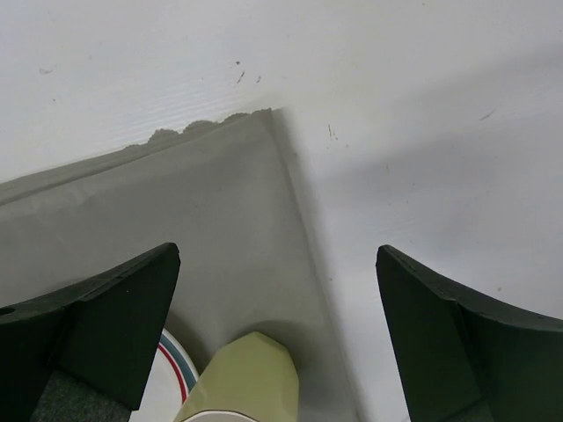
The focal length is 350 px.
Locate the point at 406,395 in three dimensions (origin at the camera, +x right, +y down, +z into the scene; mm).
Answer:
(38, 60, 111)

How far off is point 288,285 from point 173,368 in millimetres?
131

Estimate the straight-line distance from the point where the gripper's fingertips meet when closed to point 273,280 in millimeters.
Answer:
145

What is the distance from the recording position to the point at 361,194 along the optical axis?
0.932ft

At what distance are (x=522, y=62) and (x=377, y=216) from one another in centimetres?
15.9

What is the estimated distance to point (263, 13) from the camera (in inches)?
10.65

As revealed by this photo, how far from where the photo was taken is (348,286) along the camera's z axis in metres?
0.29

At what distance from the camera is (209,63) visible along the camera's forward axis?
27.9 centimetres

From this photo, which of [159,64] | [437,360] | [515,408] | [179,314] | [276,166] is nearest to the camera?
[515,408]

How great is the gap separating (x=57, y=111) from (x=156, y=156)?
0.361 feet

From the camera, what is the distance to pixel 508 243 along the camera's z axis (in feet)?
0.92

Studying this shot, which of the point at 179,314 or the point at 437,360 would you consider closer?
the point at 437,360

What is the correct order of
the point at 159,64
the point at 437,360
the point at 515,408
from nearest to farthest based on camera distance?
the point at 515,408 → the point at 437,360 → the point at 159,64

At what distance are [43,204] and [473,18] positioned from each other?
0.37 metres

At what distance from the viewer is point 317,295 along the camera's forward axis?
0.28 m

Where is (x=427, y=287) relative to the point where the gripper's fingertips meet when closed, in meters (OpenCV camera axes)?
(0.044, 0.002, -0.055)

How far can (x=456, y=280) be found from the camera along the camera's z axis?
0.29 meters

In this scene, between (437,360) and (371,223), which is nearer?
(437,360)

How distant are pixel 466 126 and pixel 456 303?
9.00 inches

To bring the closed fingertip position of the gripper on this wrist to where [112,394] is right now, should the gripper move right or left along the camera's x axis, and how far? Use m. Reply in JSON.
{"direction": "left", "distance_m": 0.045}

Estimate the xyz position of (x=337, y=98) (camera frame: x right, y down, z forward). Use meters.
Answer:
(0.038, -0.087, 0.275)

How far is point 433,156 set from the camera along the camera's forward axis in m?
0.28

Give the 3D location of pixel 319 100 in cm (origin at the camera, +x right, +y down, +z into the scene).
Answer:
(2.4, -8.6, 27.6)

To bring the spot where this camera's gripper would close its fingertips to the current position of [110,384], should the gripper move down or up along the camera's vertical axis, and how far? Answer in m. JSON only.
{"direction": "down", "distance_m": 0.031}

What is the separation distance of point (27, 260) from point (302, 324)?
252 mm

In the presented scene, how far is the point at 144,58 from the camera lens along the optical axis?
283 mm

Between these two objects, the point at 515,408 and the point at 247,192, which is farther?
the point at 247,192
